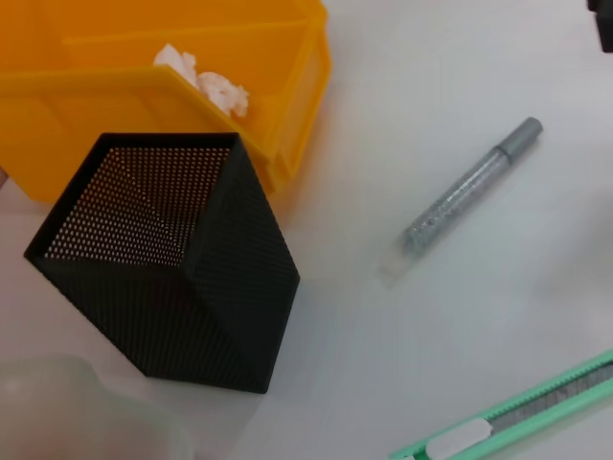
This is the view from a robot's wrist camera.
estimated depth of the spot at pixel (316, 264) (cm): 33.3
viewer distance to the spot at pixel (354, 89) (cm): 42.8
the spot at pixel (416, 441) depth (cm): 25.7
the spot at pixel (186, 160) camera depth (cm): 26.8
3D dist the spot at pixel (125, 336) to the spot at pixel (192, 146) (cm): 9.3
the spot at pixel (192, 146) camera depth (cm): 25.9
